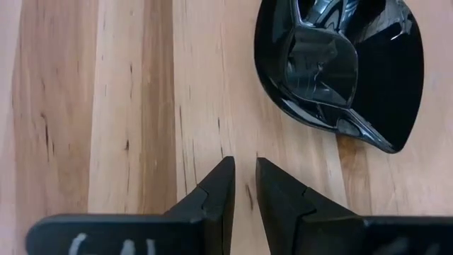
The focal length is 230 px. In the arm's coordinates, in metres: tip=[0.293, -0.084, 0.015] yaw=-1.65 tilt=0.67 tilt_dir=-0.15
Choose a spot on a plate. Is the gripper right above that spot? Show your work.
Plate: at (340, 64)
Going straight down, the gripper lands at: (245, 173)
Gap right in the image: about 0.048 m
Gap up in the image: about 0.054 m
Image right, in the arm's axes = (cos(yaw), sin(yaw)) = (cos(-1.65), sin(-1.65)) = (-0.079, -0.997)
Image up, in the arm's axes = (-sin(yaw), cos(yaw)) = (0.997, -0.079)
Move = gap right * image right + gap up * image up = 0.048 * (-0.079, -0.997) + 0.054 * (0.997, -0.079) = (0.050, -0.052) m
Target = tip + move = (0.293, -0.084) + (0.050, -0.052) = (0.343, -0.136) m
Length of the move = sqrt(0.050^2 + (-0.052)^2) = 0.072 m
Lined up (within 0.02 m)? 0.072 >= 0.02, so no
